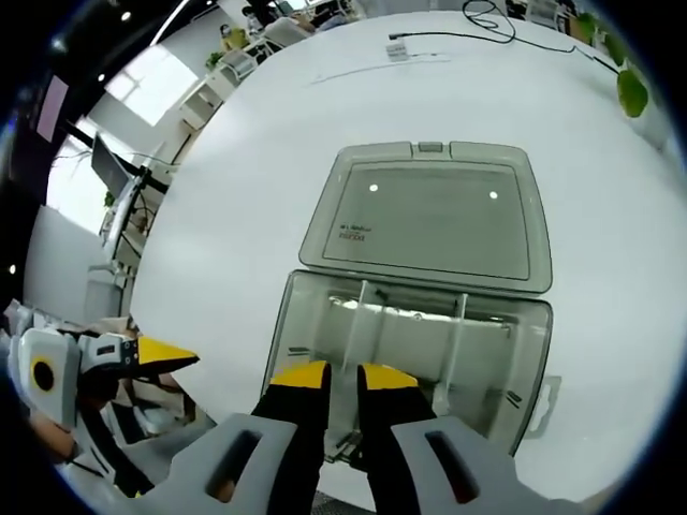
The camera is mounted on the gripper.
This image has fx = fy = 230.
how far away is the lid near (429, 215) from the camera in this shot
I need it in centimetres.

14.5 centimetres

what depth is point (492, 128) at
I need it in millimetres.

169 millimetres

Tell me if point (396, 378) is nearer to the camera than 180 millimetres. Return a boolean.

true

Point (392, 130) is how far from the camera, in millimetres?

217 millimetres

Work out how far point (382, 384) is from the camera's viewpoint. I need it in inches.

3.5 inches

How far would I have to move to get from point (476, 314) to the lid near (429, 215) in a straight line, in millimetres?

76 millimetres

